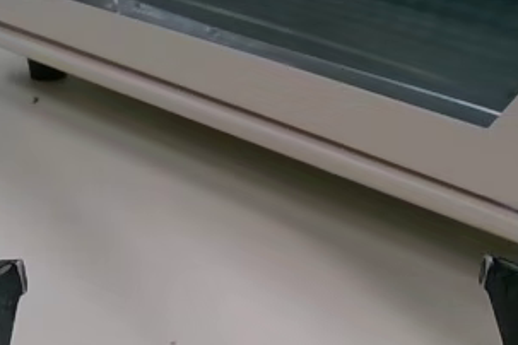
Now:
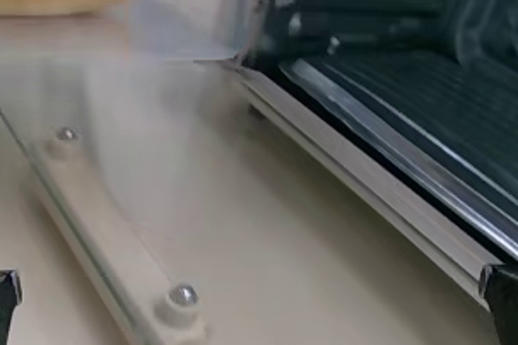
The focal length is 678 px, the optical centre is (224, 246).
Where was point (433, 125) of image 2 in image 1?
[258, 17]
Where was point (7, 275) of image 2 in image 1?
on the gripper
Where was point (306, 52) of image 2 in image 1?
out of view
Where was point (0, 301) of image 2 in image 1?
on the gripper
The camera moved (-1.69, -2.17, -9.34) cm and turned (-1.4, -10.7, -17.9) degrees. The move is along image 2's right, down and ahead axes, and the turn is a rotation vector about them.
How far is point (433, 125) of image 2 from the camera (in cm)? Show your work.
Match in image 1: (258, 17)
Lens distortion: small
With the camera's turn undone = (258, 17) rotated by (1.4, 10.7, 17.9) degrees = (462, 32)
Shift in y = 32 - 125 = -93 px
Pixels from centre = 32 - 246 = -214 px
Depth = (focal length * move down - pixels from centre * move ahead) / shift = (678 * (-2.17) - (-214) * (-9.34)) / (-93) = (-1471.26 - 1998.76) / (-93) = -3470.02 / (-93) = 37.3 cm
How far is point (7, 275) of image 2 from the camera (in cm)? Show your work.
Match in image 1: it moves with the camera, so can't triangulate
Depth by eye: about 9.9 cm
